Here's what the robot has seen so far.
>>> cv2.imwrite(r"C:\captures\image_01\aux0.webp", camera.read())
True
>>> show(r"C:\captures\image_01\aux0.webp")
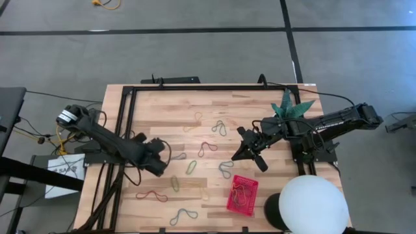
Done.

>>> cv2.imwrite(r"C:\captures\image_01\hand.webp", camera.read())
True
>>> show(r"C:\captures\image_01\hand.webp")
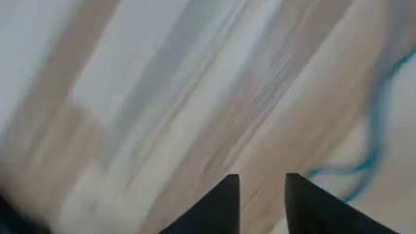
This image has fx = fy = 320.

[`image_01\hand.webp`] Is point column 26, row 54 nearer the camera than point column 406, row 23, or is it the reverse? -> Point column 406, row 23.
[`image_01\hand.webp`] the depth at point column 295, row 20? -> 18.5 cm.
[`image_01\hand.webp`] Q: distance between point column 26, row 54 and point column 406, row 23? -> 26.6 cm.
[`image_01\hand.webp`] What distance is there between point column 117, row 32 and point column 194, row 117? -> 8.3 cm.
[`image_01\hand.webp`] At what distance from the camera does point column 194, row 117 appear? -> 20.7 cm.
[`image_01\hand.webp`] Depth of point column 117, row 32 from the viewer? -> 23.0 cm.
